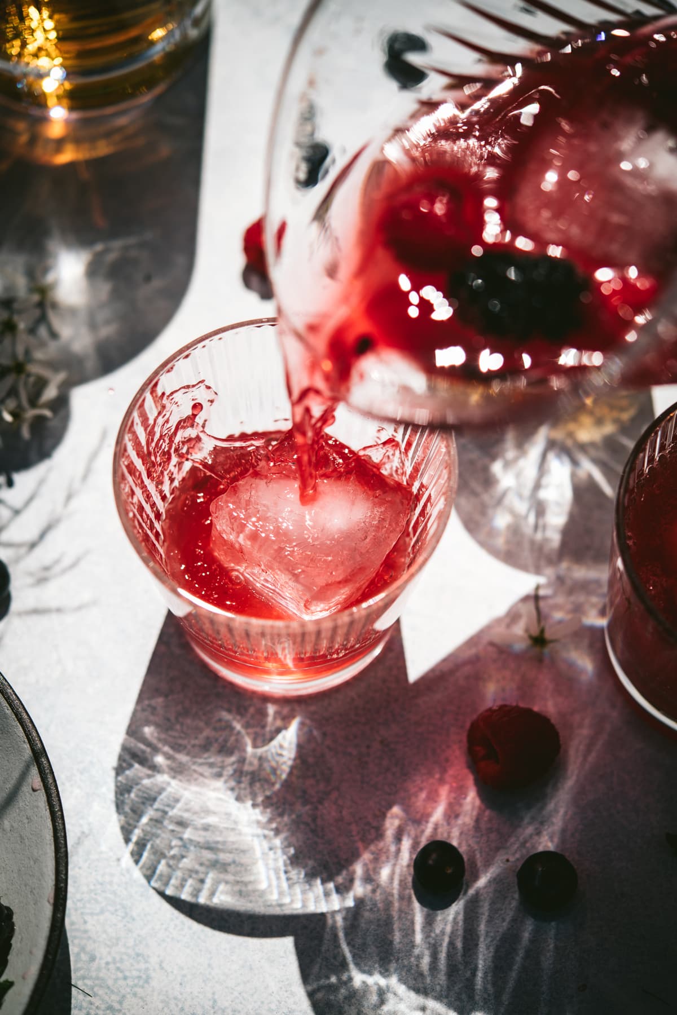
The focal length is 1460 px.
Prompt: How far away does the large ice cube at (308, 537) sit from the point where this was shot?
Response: 15.1 in from the camera.

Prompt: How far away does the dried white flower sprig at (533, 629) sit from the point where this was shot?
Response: 15.8 in from the camera.

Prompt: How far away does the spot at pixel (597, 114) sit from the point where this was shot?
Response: 13.4 in from the camera.

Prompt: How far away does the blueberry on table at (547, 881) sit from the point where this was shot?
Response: 14.3 in from the camera.

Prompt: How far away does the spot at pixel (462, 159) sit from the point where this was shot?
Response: 13.5 in from the camera.

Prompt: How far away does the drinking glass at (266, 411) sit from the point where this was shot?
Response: 15.9 in from the camera.

